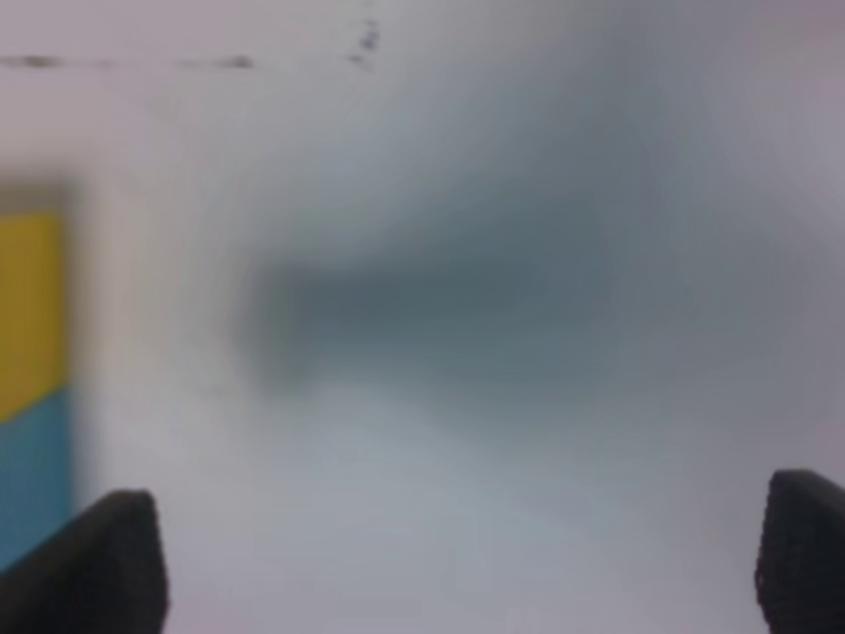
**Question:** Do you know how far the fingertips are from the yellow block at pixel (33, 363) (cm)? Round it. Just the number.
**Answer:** 11

